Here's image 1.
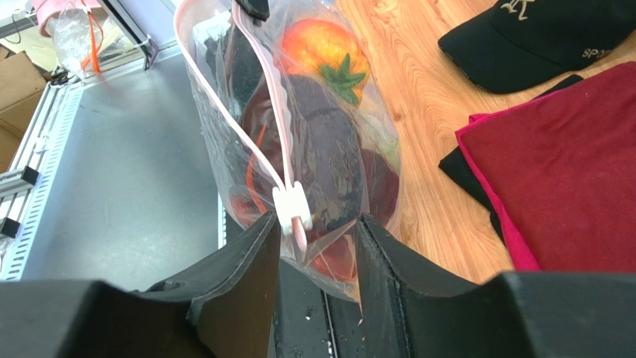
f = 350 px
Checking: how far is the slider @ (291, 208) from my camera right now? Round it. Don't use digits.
Fourteen centimetres
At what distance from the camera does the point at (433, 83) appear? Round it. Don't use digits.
Fifty-two centimetres
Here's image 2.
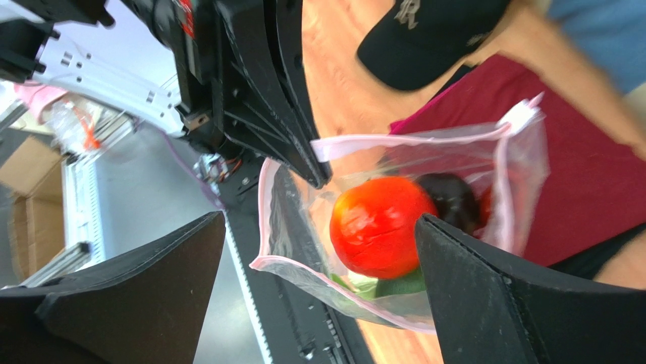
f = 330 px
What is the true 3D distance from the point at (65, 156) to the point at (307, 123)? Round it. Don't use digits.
One hundred four centimetres
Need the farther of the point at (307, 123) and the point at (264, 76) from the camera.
The point at (307, 123)
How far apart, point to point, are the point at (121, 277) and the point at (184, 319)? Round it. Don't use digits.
Four centimetres
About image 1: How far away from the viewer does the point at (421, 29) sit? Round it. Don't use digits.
Fifty-nine centimetres
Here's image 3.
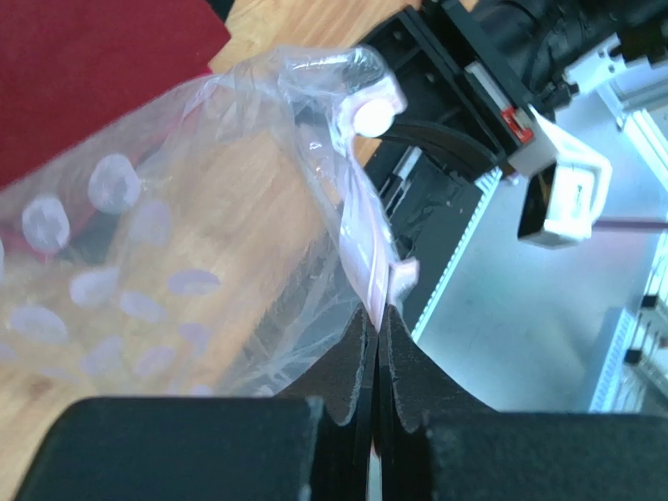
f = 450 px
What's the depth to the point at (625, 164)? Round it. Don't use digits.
Seventy-four centimetres
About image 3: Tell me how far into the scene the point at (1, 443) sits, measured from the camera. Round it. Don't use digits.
Thirty-five centimetres
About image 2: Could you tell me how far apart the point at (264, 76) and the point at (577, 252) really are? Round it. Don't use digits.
Forty centimetres
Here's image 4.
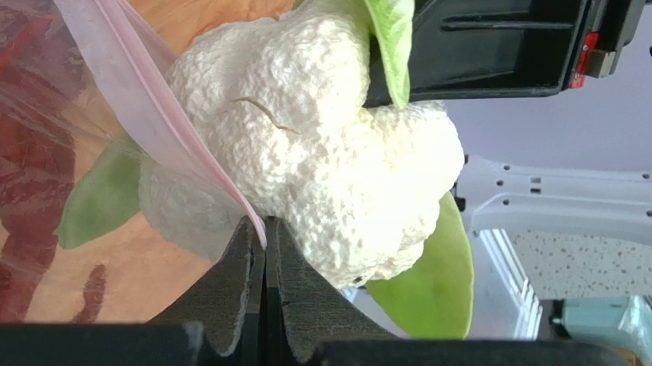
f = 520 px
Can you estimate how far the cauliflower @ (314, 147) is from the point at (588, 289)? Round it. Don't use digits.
Two hundred eighty-eight centimetres
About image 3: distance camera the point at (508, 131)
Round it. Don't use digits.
Twenty-two centimetres
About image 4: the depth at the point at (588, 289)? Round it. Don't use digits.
Two hundred sixty-seven centimetres
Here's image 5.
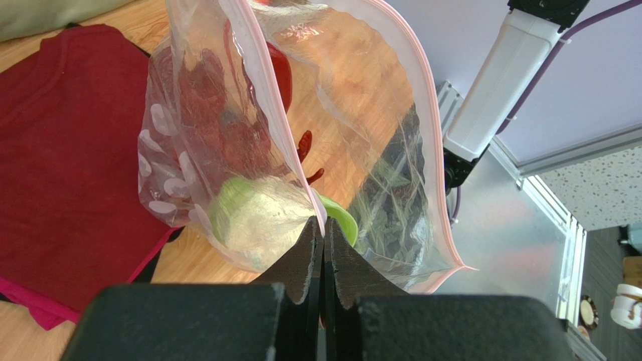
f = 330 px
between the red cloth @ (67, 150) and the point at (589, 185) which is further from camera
The point at (589, 185)
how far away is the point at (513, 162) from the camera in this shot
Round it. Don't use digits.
Seventy-nine centimetres
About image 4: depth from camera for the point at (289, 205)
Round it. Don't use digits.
Fourteen centimetres
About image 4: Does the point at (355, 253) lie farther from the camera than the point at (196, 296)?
Yes
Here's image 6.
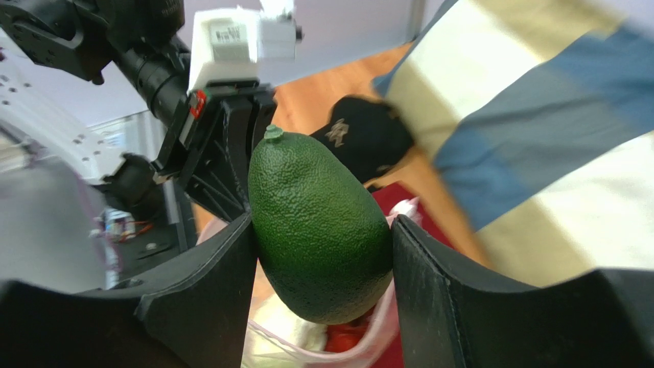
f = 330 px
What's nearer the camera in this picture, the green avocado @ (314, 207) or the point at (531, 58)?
The green avocado @ (314, 207)
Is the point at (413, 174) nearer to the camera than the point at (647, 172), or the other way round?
The point at (647, 172)
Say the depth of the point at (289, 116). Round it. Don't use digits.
Seventy-nine centimetres
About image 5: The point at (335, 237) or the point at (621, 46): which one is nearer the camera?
The point at (335, 237)
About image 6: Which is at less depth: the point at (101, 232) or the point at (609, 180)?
The point at (609, 180)
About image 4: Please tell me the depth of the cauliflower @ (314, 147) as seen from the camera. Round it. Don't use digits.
Fourteen centimetres
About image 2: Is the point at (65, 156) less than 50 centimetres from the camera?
No
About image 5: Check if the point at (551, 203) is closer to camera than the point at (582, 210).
Yes
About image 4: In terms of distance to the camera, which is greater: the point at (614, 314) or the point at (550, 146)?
The point at (614, 314)
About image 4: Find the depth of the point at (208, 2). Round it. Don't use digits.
Forty-nine centimetres
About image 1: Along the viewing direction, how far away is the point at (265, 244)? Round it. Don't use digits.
Eleven centimetres
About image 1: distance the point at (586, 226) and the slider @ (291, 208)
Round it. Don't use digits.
Thirty-two centimetres
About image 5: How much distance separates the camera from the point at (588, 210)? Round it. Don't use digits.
Two hundred twenty-eight centimetres
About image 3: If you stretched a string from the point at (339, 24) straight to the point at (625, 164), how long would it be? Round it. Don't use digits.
Fifty-six centimetres
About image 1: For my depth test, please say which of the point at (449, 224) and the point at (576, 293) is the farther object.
The point at (449, 224)
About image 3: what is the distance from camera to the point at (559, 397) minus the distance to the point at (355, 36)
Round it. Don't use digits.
Ten centimetres
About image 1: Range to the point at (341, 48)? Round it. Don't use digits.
Twenty-two centimetres
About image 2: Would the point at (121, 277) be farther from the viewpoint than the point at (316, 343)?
No
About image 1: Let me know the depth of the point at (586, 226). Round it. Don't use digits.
Thirty-two centimetres
